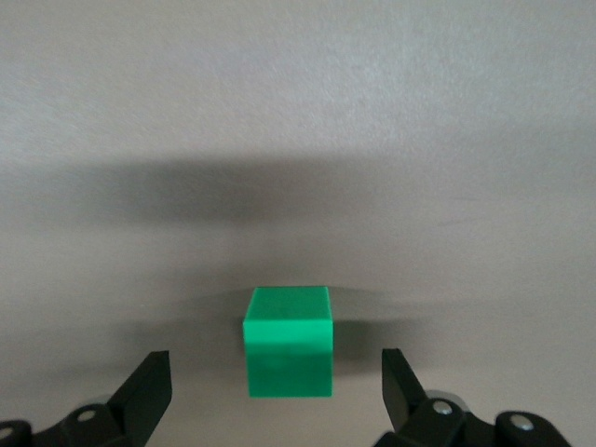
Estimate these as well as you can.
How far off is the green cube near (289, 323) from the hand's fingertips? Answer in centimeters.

3.5 centimeters.

